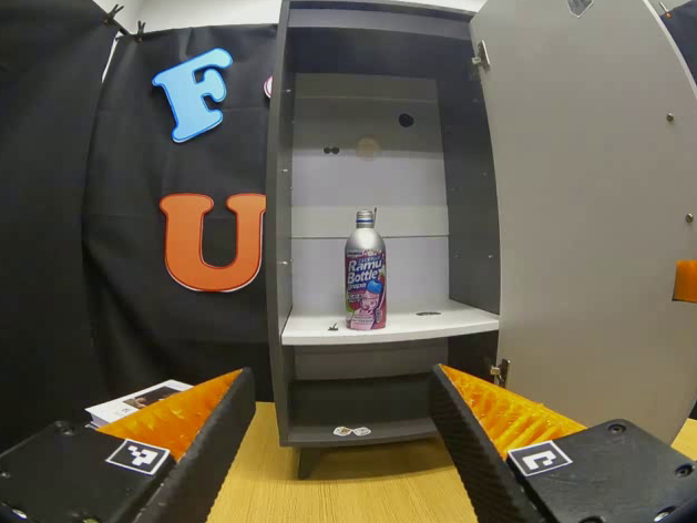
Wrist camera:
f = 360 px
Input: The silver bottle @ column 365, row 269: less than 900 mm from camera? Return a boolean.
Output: true
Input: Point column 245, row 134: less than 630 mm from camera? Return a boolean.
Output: false
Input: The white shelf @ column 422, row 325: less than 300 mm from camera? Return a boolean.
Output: false
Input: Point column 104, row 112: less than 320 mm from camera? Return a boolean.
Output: false
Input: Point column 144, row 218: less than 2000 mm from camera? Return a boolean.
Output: true
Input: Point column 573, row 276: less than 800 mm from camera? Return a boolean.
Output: true
